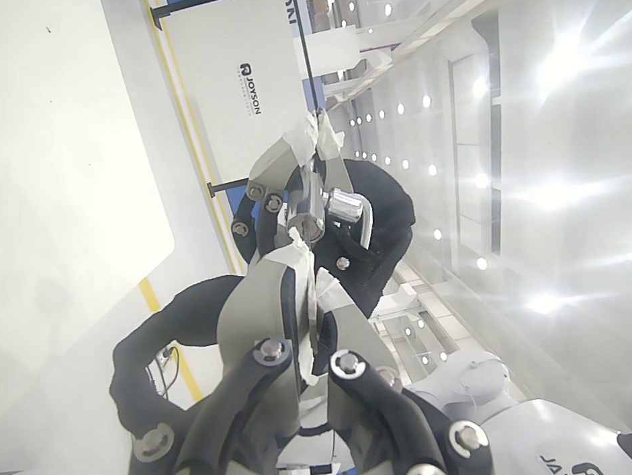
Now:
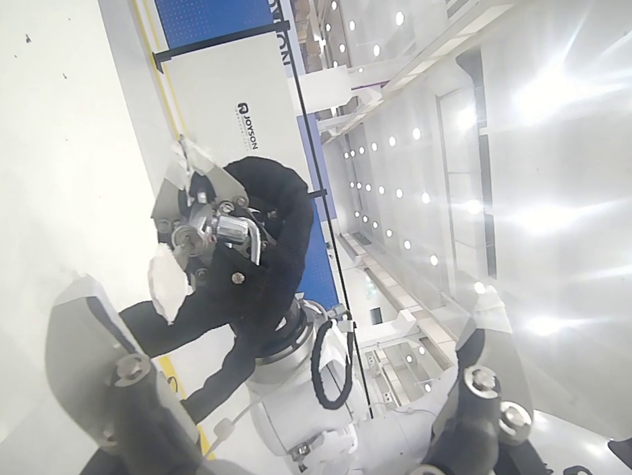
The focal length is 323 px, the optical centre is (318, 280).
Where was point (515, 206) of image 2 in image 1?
[524, 181]
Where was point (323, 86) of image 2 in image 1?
[330, 47]
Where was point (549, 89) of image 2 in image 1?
[567, 58]
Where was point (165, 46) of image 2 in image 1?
[164, 1]
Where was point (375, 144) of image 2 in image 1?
[383, 111]
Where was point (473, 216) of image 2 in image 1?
[480, 190]
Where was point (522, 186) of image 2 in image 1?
[533, 161]
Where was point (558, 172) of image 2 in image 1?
[571, 147]
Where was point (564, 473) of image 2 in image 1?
[573, 470]
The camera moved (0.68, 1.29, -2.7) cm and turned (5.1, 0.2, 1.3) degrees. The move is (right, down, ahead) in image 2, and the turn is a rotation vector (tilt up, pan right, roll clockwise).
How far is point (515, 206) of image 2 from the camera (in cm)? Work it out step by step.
Match in image 1: (524, 181)
Lens distortion: small
Without the rotation = (524, 181) rotated by (-5.1, -0.2, -1.3) degrees = (516, 207)
Disparity in x = 516 - 515 = 1 px, too small to triangulate
Depth ≈ 424.4 cm
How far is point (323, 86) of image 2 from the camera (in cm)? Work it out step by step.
Match in image 1: (330, 47)
Lens distortion: small
Without the rotation = (330, 47) rotated by (-5.1, -0.2, -1.3) degrees = (324, 88)
Disparity in y = 88 - 86 = 2 px, too small to triangulate
Depth ≈ 518.1 cm
